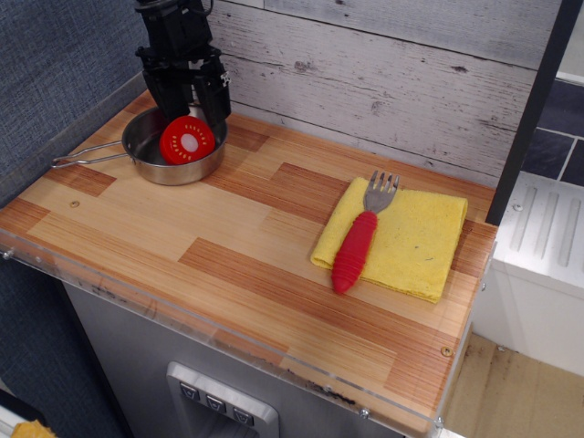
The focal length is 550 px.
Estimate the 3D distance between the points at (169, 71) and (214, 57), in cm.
6.6
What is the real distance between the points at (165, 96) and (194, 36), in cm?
6.7
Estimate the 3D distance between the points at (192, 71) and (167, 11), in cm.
5.5
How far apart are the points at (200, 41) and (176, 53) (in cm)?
2.9
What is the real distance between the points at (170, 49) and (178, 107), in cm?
7.5
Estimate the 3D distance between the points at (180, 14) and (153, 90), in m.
0.08
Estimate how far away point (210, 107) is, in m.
0.48
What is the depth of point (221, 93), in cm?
49.5
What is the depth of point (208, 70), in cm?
46.5
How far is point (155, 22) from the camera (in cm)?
45.7
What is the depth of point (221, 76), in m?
0.46
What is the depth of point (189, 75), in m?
0.48
